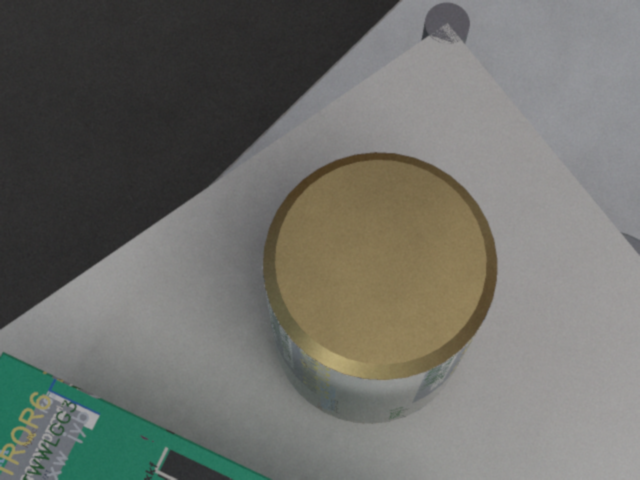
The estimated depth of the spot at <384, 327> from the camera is 402mm.
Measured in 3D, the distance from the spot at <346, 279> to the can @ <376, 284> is 9mm.
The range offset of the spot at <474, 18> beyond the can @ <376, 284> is 573mm.
